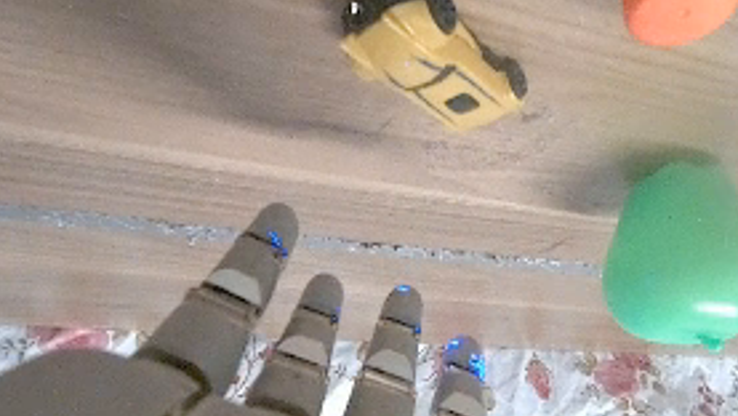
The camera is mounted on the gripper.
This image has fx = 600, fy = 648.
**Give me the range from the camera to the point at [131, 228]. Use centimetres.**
32.9 centimetres.

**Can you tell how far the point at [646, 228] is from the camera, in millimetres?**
245 millimetres.

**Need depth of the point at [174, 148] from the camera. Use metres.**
0.254 metres.

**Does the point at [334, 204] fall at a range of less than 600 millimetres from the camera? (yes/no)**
Yes.

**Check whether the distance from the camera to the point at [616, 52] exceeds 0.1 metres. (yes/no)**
Yes.

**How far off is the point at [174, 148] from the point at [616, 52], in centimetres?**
17.0 centimetres.

